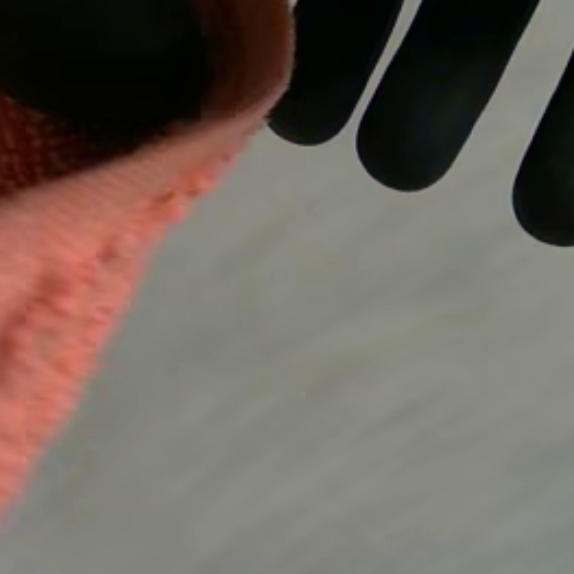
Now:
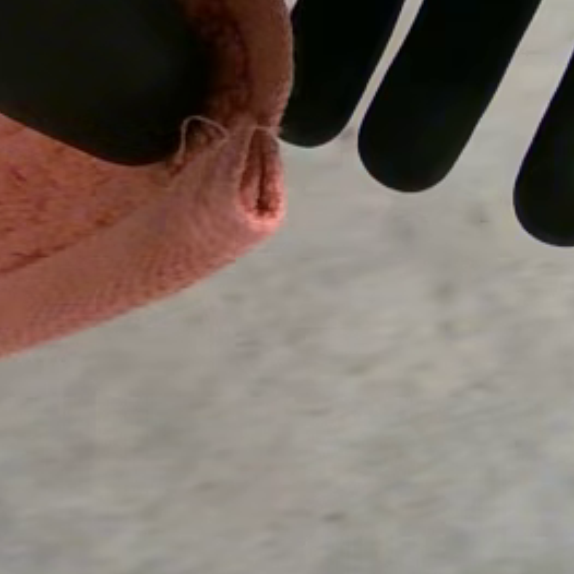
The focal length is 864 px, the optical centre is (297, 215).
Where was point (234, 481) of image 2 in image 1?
[521, 333]
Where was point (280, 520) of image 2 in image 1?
[562, 376]
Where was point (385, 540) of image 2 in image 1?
out of view
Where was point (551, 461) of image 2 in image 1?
out of view
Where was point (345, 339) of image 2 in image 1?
out of view
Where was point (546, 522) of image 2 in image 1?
out of view
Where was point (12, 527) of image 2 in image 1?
[313, 348]
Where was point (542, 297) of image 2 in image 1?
out of view
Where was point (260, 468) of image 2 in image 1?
[548, 323]
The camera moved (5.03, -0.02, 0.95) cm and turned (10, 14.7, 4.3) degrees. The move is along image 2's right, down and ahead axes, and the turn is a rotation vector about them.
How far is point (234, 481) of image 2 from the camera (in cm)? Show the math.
Match in image 1: (521, 333)
Lens distortion: small
With the camera's turn undone = (521, 333) rotated by (-10, -14.7, -4.3) degrees = (312, 477)
Shift in x = 312 - 234 = 78 px
Pixels from centre = 312 - 297 = 15 px
Depth = (focal length * move right - pixels from centre * move ahead) / shift = (864 * 5.03 - 15 * 0.95) / 78 = (4345.92 - 14.25) / 78 = 4331.67 / 78 = 55.5 cm
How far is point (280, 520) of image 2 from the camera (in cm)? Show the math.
Match in image 1: (562, 376)
Lens distortion: small
With the camera's turn undone = (562, 376) rotated by (-10, -14.7, -4.3) degrees = (356, 516)
Shift in x = 356 - 280 = 76 px
Pixels from centre = 356 - 297 = 59 px
Depth = (focal length * move right - pixels from centre * move ahead) / shift = (864 * 5.03 - 59 * 0.95) / 76 = (4345.92 - 56.05) / 76 = 4289.87 / 76 = 56.4 cm
